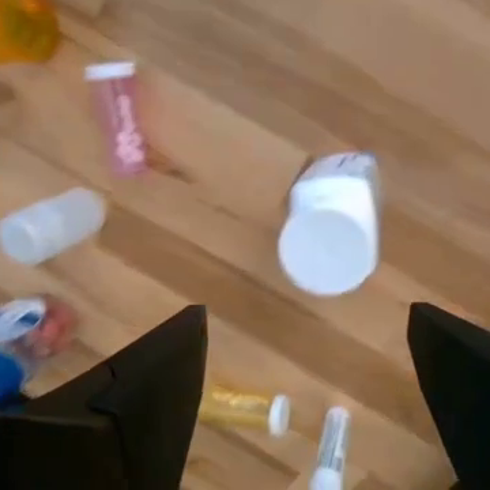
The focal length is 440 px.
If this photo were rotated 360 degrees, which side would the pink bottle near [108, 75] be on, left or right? Left.
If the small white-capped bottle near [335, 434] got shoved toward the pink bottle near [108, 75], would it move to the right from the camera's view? No.
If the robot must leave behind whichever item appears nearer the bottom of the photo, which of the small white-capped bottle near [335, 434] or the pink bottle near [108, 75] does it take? The pink bottle.
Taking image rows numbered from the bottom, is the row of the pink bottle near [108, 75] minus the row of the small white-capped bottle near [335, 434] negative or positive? Positive.
